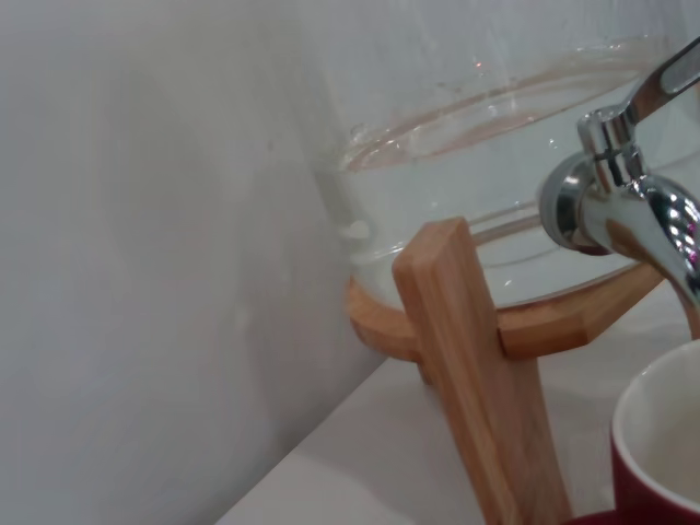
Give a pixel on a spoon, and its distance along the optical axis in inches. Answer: I can't find the spoon in this picture.
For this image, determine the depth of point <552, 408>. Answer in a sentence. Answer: In camera coordinates, point <552, 408> has a depth of 13.3 inches.
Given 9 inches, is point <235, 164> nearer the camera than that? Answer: no
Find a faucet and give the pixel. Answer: <629, 209>
